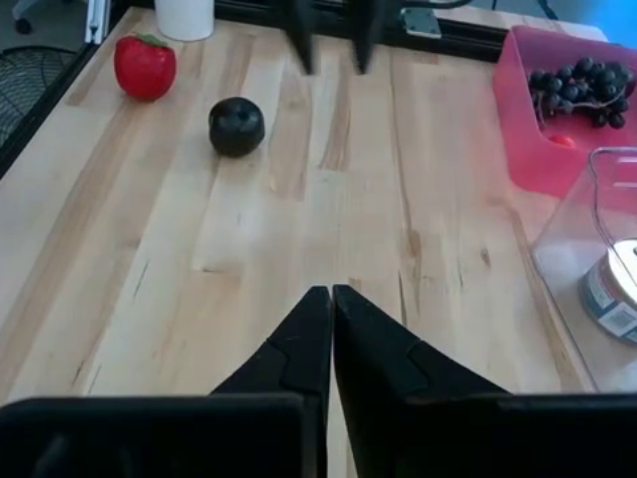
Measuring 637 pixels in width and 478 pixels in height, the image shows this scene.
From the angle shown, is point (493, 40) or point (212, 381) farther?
point (493, 40)

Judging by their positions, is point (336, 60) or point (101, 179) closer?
point (101, 179)

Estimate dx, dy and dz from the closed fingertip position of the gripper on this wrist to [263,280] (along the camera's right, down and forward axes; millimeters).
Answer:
(-50, 16, 241)

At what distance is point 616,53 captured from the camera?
0.573 m

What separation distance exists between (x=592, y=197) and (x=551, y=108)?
0.235 meters

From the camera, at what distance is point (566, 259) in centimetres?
41.1

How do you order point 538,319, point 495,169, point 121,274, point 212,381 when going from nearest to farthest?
point 212,381 < point 121,274 < point 538,319 < point 495,169

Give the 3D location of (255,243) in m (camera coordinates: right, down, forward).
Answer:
(-0.055, 0.004, 0.372)

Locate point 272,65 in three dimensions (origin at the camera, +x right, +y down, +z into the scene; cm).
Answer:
(-5.9, -22.3, 55.1)

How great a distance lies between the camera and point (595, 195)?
0.343m

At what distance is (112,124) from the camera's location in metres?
0.437

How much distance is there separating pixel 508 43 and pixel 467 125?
5.24 inches

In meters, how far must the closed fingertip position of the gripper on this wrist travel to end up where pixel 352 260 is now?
0.269

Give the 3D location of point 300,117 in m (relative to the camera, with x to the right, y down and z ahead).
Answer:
(-0.021, -0.138, 0.492)

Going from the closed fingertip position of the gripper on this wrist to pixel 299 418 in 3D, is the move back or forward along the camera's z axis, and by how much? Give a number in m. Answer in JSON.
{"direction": "back", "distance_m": 0.075}

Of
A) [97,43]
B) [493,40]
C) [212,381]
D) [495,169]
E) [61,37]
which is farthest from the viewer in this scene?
[61,37]

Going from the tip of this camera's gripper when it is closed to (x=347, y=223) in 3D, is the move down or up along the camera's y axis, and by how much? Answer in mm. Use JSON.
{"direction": "up", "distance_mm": 32}

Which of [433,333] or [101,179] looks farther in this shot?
[101,179]

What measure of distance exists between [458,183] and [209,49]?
1.174 feet

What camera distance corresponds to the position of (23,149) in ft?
1.299

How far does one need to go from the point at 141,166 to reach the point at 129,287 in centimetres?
13.6

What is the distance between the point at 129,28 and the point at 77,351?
453 millimetres

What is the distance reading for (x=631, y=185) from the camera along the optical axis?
0.388 metres

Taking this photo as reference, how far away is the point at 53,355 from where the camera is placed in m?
0.286

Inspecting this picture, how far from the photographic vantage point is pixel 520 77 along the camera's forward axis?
0.498 m

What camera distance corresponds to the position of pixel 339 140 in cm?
47.8

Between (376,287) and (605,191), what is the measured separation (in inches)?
10.01
